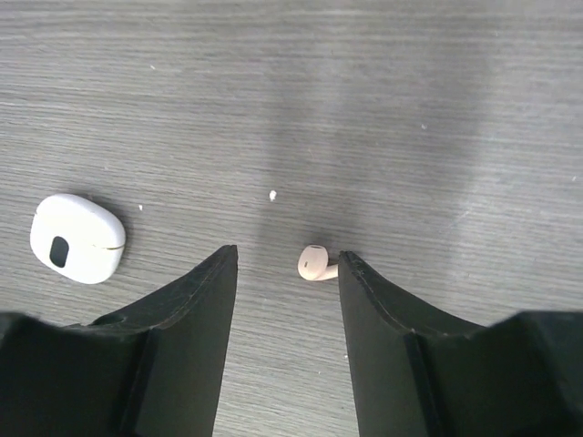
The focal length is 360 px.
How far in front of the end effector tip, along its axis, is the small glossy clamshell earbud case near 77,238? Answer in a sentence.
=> The fingertips would come level with the small glossy clamshell earbud case near 77,238 after a forward move of 1.2 inches.
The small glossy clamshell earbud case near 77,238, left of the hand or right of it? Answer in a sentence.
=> To grasp the small glossy clamshell earbud case near 77,238, the jaws have to slide left.
